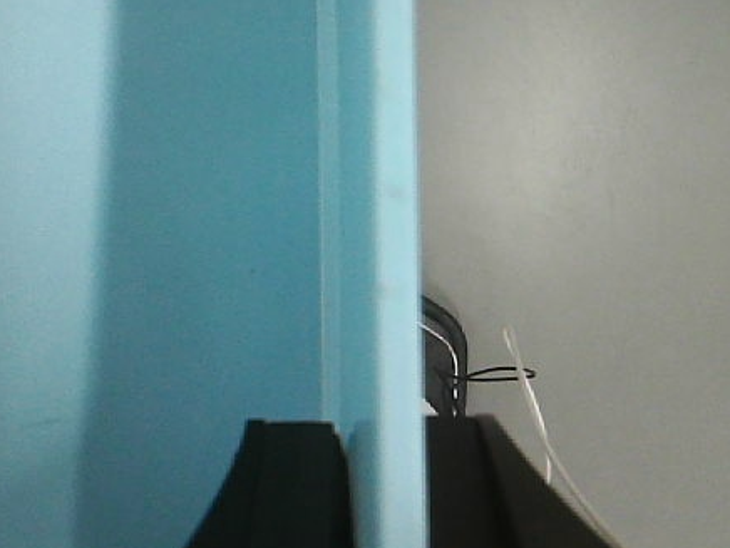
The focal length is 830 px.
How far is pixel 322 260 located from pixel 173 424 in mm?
56

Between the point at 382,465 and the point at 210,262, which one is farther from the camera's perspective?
the point at 210,262

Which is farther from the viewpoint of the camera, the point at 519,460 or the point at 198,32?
the point at 198,32

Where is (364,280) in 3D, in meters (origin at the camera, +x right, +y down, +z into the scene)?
(0.000, 0.001, 0.123)

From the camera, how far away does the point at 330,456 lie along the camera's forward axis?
4.13 inches

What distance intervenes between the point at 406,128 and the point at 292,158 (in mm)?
94

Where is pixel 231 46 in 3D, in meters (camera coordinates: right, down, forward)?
(-0.031, -0.053, 0.190)

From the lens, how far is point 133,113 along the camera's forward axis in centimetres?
18.1

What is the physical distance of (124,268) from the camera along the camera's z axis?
177mm

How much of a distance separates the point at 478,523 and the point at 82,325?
11.2cm

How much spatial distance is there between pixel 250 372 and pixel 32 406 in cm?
4.6

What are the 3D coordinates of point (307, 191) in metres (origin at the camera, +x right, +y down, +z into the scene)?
(-0.015, -0.021, 0.211)

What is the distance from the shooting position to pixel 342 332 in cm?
16.1

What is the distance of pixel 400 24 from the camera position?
116 millimetres

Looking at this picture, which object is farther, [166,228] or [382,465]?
[166,228]

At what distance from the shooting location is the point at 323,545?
0.286 ft

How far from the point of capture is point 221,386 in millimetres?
182

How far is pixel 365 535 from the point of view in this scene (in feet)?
0.311

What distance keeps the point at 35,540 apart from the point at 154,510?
2.5 centimetres

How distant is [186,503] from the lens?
0.647 feet

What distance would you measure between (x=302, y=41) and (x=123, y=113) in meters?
0.054
